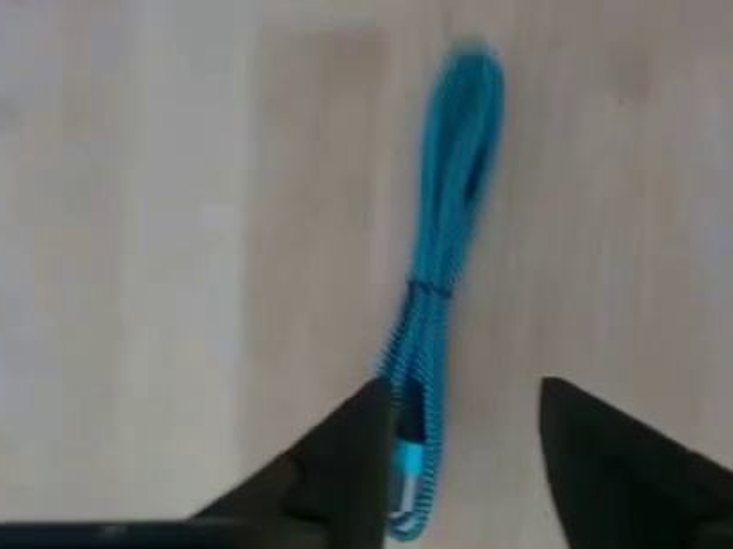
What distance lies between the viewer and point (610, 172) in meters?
0.196

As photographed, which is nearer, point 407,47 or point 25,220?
point 407,47

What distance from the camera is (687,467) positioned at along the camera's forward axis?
66mm

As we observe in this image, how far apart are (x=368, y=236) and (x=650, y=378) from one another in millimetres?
111

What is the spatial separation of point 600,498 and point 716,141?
0.535 ft

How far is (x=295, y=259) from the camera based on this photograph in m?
0.214

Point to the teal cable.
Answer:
(439,309)

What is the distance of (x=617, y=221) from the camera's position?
195 mm

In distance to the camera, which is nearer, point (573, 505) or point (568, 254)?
point (573, 505)

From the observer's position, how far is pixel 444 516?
0.203m

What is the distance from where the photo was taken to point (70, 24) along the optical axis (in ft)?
0.757

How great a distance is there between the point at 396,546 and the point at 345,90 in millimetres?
167

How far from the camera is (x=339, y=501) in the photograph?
63mm

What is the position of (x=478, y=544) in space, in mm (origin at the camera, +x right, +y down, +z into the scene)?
(40, 97, 201)

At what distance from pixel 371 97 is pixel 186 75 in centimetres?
7.1

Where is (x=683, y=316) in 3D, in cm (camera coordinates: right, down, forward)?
(10.9, 1.4, 19.1)

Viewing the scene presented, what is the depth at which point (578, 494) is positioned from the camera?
84 millimetres

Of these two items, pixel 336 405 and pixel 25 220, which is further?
pixel 25 220
